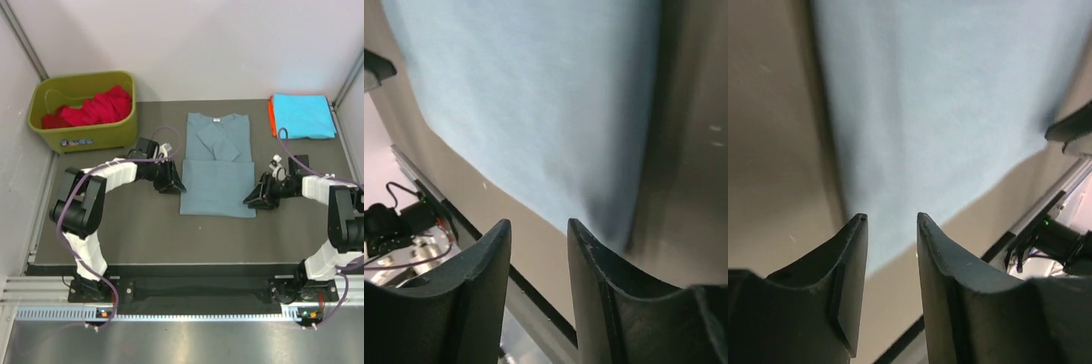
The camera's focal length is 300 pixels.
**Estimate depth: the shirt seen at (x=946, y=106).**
183 mm

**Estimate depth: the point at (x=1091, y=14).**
285 mm

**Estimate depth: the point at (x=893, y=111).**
153 mm

